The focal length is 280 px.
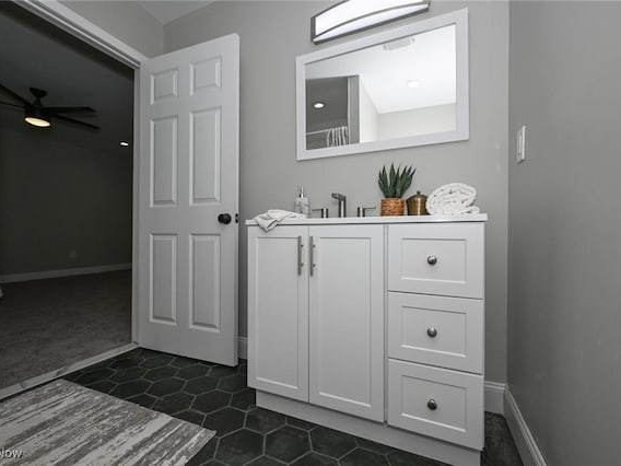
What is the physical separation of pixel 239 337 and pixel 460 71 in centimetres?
203

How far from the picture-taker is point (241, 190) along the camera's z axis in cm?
198

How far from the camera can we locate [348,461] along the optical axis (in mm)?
1045

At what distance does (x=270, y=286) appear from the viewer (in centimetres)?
133

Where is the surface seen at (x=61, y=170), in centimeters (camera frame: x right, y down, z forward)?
(-453, -114, 514)

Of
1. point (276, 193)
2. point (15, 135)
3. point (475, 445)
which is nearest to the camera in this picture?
point (475, 445)

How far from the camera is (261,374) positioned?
134 centimetres

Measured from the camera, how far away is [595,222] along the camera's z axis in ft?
2.20

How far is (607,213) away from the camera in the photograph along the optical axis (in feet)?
2.06

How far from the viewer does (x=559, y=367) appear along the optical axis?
2.72 feet

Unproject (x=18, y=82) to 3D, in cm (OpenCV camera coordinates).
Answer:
(-333, -171, 322)

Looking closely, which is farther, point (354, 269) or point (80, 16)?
point (80, 16)

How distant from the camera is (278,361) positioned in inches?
51.2

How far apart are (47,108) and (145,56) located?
218 centimetres

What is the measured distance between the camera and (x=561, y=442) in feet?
2.61

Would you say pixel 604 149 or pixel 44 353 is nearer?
pixel 604 149

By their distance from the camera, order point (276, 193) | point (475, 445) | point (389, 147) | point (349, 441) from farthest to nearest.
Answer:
point (276, 193) > point (389, 147) > point (349, 441) > point (475, 445)

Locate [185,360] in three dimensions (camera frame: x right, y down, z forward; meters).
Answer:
(-0.83, 0.85, 1.88)

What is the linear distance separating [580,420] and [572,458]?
0.39ft

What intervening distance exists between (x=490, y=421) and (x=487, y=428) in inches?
2.3

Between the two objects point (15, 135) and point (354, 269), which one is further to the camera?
point (15, 135)

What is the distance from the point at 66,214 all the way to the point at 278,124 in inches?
216

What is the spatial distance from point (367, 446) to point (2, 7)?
3510 millimetres
